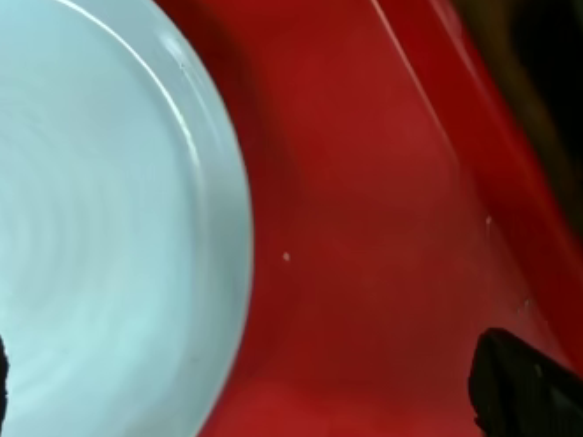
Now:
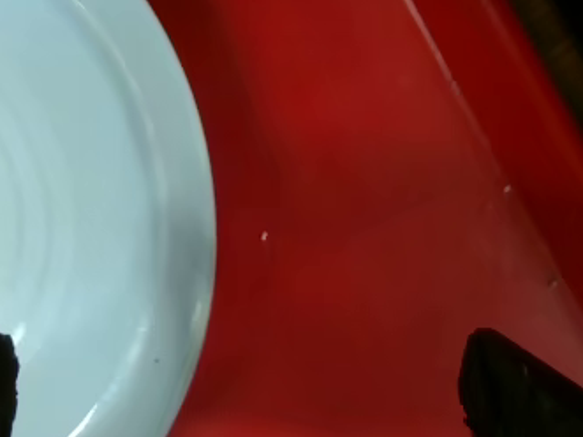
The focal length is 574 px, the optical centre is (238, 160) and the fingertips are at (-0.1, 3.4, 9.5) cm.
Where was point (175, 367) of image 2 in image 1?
[211, 364]
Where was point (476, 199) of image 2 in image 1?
[462, 227]
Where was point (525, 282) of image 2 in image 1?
[503, 299]
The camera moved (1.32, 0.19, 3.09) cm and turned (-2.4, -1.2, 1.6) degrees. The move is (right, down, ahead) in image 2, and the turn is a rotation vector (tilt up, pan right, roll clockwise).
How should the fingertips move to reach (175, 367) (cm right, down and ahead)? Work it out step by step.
In image 1: (211, 364)
Lens distortion: small
Corrected for the turn = (211, 364) rotated by (2.4, 1.2, -1.6) degrees = (229, 338)
Disparity in x = 229 - 175 = 54 px
Pixels from centre = 229 - 238 = -9 px
Depth = (focal length · move right - pixels from centre · move ahead) / disparity = (574 · 1.32 - (-9) · 3.09) / 54 = (757.68 - (-27.81)) / 54 = 785.49 / 54 = 14.5 cm
Right of the camera = (x - centre x) · depth / focal length = (175 - 238) · 14.5 / 574 = -1.6 cm
Down from the camera = (y - centre y) · depth / focal length = (367 - 160) · 14.5 / 574 = 5.2 cm
Offset = (right, down, depth) - fingertips = (-1.6, 5.2, 14.5) - (-0.1, 3.4, 9.5) = (-1.5, 1.8, 5.0) cm
Between the fingers? no
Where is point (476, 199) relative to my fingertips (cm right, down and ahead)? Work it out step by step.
In image 1: (462, 227)
Lens distortion: small
Corrected for the turn = (462, 227) rotated by (2.4, 1.2, -1.6) degrees = (477, 197)
Disparity in y = 197 - 199 = -2 px, too small to triangulate
Depth by eye ≈ 15.7 cm
Right of the camera = (x - centre x) · depth / focal length = (476 - 238) · 15.7 / 574 = 6.5 cm
Down from the camera = (y - centre y) · depth / focal length = (199 - 160) · 15.7 / 574 = 1.1 cm
Offset = (right, down, depth) - fingertips = (6.5, 1.1, 15.7) - (-0.1, 3.4, 9.5) = (6.6, -2.3, 6.2) cm
Between the fingers? no
